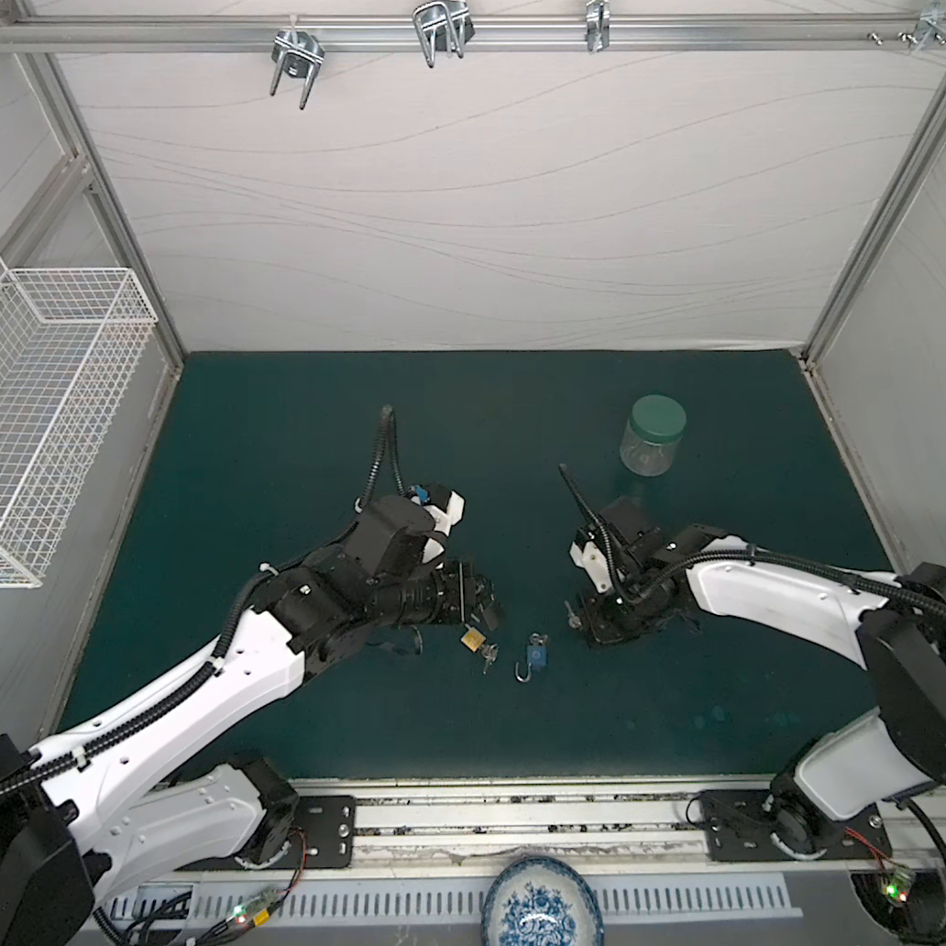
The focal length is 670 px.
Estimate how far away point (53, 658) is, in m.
0.916
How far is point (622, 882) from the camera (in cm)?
72.6
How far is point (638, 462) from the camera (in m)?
1.096
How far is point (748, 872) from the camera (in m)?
0.740
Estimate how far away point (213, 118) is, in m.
0.932
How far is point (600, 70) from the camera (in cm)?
88.2
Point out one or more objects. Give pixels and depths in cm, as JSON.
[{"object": "aluminium base rail", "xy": [412, 824], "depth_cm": 76.9}, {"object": "clear jar green lid", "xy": [657, 422], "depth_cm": 101.1}, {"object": "blue white patterned plate", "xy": [541, 916], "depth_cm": 69.7}, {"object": "brass padlock with keys", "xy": [471, 638], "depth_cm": 89.0}]
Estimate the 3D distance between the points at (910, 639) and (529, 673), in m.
0.498
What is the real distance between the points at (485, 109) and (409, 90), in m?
0.105
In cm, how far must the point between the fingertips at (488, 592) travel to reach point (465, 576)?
10.5
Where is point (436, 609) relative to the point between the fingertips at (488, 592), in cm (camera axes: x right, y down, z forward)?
-5.4, -0.9, -9.6
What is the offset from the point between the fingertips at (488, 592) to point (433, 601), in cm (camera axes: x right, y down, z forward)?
-5.7, -1.7, -10.0
